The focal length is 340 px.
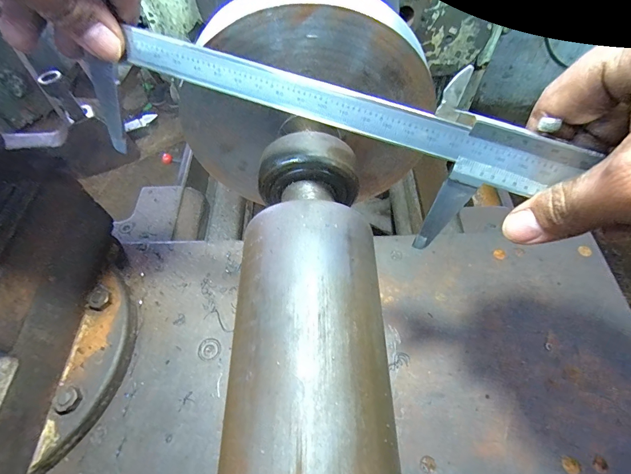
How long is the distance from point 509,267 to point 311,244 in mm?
255

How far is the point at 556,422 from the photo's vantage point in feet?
0.827

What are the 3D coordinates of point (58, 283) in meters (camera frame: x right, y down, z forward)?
(-0.198, 0.036, 0.261)

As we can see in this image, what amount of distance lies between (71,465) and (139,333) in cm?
9.9

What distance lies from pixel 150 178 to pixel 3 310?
0.271 meters

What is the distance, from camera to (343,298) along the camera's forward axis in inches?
5.33

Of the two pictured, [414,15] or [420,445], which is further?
[414,15]

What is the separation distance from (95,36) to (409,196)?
0.431 m

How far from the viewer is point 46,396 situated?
0.812ft

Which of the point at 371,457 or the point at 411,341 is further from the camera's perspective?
the point at 411,341

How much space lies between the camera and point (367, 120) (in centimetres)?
14.9

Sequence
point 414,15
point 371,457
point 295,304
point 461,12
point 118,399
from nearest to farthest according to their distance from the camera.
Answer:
point 371,457 → point 295,304 → point 118,399 → point 414,15 → point 461,12

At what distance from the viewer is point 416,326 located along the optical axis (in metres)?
0.292

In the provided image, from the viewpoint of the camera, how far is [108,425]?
262 millimetres

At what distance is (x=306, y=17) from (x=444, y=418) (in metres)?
0.280

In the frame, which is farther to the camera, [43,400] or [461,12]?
[461,12]

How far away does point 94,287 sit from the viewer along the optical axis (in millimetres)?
297

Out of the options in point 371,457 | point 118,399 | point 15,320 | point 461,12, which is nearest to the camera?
point 371,457

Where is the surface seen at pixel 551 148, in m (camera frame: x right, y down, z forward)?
(0.096, -0.036, 0.137)

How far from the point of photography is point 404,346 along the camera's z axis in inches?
11.16

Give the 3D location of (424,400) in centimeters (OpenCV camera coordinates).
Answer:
(8.5, 12.7, 26.3)

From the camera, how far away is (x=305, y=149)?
183 mm

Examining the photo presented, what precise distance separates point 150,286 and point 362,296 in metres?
0.251
